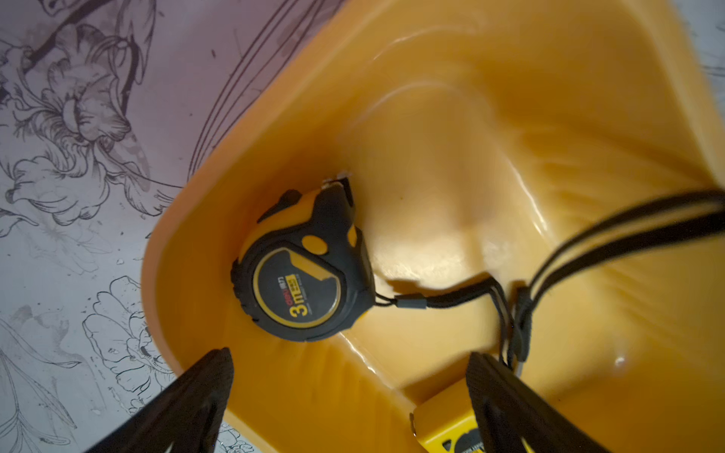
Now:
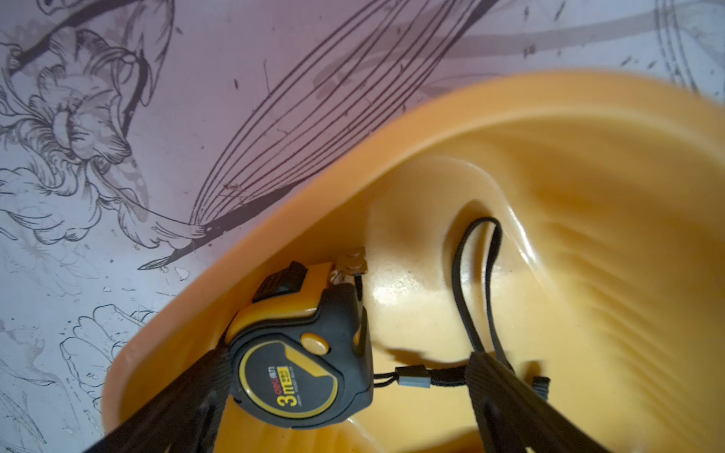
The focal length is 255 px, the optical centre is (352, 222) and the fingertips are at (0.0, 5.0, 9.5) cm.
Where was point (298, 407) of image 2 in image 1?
[309, 316]
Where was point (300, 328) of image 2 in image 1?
[300, 231]
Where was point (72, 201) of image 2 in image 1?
[83, 181]
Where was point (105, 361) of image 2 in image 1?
[124, 334]
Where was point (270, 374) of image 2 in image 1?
[280, 285]
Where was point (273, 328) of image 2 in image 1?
[277, 236]
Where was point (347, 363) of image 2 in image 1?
[345, 260]
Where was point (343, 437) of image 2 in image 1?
[350, 367]
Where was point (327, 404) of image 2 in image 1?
[334, 308]
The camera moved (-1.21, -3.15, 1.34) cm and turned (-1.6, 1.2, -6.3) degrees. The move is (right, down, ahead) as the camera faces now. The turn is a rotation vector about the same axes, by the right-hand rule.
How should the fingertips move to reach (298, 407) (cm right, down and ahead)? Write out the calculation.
Match in image 1: (309, 316)
Lens distortion: small
Corrected for the turn = (309, 316) rotated by (1.6, -1.2, 6.3) degrees = (294, 303)
Disparity in y = 303 - 407 = -104 px
Pixels from centre = 303 - 222 = 81 px
Depth = (focal length * move down - pixels from centre * move ahead) / disparity = (255 * (-3.15) - 81 * 1.34) / (-104) = (-803.25 - 108.54) / (-104) = -911.79 / (-104) = 8.8 cm
Right of the camera: about -1.9 cm
Down from the camera: about 6.0 cm
Offset = (right, down, depth) - fingertips = (-1.9, 6.0, 8.8) - (0.0, 5.0, 9.5) = (-1.9, 1.0, -0.7) cm
If I closed now, would that point be between the fingertips? yes
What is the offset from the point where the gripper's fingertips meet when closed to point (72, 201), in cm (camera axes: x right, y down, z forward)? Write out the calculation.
Match in image 1: (83, 181)
Lens distortion: small
Corrected for the turn = (83, 181) rotated by (1.6, -1.2, 6.3) degrees = (76, 142)
Disparity in y = 142 - 201 = -59 px
Pixels from centre = 142 - 222 = -80 px
Depth = (focal length * move down - pixels from centre * move ahead) / disparity = (255 * (-3.15) - (-80) * 1.34) / (-59) = (-803.25 - (-107.2)) / (-59) = -696.05 / (-59) = 11.8 cm
Right of the camera: about -13.1 cm
Down from the camera: about -0.9 cm
Offset = (right, down, depth) - fingertips = (-13.1, -0.9, 11.8) - (0.0, 5.0, 9.5) = (-13.1, -5.9, 2.3) cm
If I closed now, would that point be between the fingertips? no
